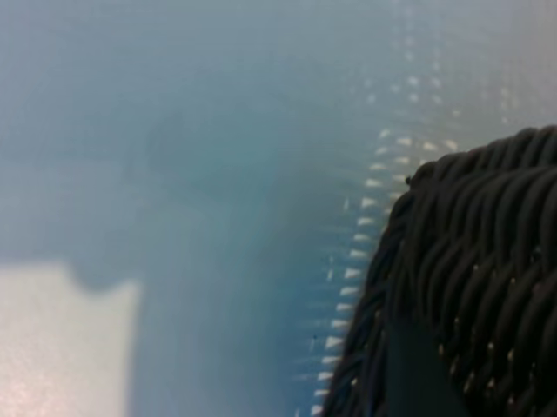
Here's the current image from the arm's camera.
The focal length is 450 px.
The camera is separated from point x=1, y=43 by 3.4 in.
